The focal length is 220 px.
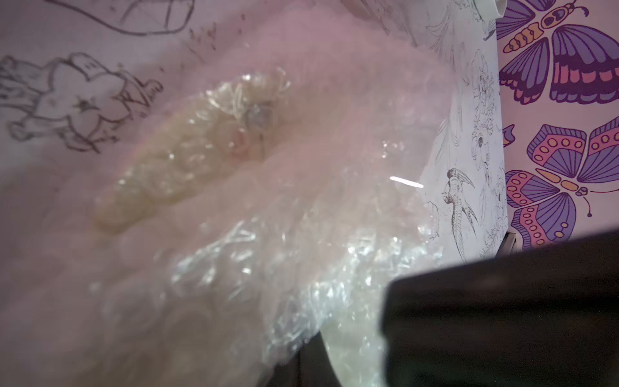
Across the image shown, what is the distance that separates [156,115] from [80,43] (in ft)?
0.08

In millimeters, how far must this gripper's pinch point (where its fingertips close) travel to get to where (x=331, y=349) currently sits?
22

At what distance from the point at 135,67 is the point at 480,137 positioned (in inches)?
16.58

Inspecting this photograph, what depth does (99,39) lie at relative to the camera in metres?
0.06

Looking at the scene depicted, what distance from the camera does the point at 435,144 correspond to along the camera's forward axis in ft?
0.71

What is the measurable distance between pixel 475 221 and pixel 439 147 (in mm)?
154

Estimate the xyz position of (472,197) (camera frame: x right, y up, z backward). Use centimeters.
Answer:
(23.9, -1.0, -30.1)

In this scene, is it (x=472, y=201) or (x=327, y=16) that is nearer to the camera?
(x=327, y=16)

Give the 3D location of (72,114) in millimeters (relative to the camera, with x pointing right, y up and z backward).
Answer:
(-64, 20, -60)

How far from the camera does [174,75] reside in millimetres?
75

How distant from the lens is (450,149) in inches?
9.66

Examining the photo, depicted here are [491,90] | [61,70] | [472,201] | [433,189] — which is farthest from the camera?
[491,90]

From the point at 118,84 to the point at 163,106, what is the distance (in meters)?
0.01

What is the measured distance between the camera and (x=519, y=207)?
1.604 feet

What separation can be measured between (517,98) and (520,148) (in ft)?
0.32

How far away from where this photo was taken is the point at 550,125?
0.43 m

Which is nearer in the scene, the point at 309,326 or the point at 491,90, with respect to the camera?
the point at 309,326

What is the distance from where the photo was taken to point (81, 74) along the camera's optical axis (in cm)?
6.1

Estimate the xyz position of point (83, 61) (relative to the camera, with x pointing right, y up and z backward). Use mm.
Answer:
(-62, 34, -62)

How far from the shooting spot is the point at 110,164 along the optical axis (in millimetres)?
65

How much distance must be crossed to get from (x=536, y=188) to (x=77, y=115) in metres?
0.69

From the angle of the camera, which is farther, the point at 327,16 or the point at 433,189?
the point at 433,189

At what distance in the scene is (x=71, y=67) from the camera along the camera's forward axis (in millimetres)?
60

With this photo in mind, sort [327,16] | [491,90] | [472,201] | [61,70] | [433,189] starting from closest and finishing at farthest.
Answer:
[61,70] < [327,16] < [433,189] < [472,201] < [491,90]

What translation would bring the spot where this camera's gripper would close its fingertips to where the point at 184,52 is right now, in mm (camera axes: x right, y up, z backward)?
(-41, 96, 18)

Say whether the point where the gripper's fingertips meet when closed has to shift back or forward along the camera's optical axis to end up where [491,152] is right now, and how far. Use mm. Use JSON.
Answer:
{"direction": "forward", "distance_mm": 284}

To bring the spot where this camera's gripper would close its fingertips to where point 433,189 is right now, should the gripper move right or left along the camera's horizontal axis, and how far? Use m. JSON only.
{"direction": "right", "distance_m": 0.132}
